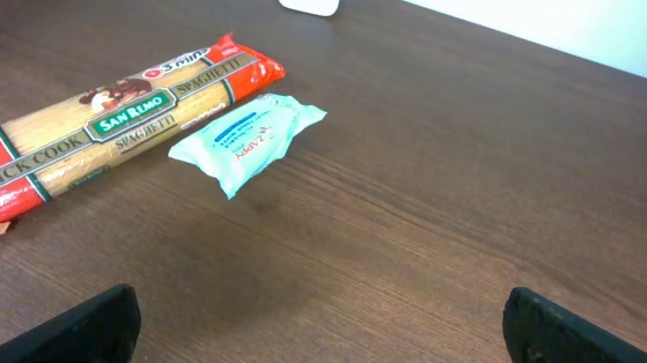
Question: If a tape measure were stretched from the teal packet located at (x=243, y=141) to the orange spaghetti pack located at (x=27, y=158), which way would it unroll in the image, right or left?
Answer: left

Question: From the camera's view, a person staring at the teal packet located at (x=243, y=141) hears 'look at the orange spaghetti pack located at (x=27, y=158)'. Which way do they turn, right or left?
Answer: left

